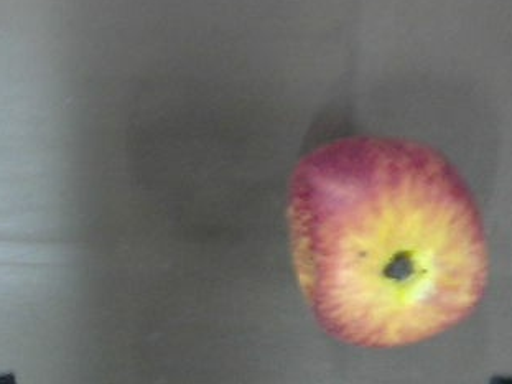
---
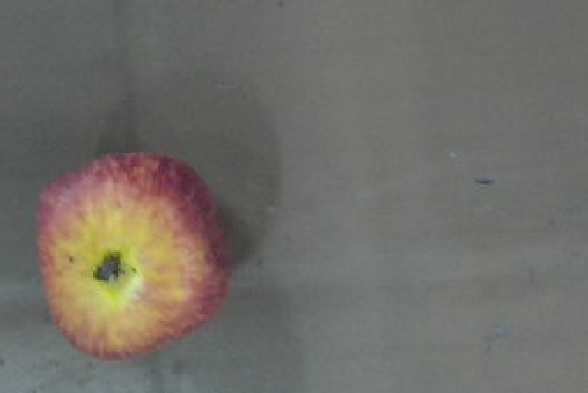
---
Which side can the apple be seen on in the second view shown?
left
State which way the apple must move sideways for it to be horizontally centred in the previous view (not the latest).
left
